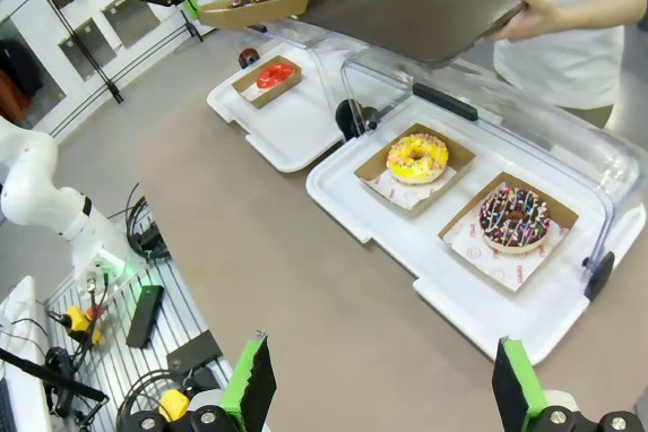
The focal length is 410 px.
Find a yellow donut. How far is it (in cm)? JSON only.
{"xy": [418, 155], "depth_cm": 62.3}
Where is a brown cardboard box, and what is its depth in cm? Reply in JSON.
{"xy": [242, 84], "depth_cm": 93.7}
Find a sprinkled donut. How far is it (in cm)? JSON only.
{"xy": [513, 214], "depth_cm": 49.9}
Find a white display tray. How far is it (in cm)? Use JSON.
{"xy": [536, 316], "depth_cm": 44.7}
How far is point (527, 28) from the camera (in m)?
0.495
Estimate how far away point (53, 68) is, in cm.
296.8
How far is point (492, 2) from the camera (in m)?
0.468
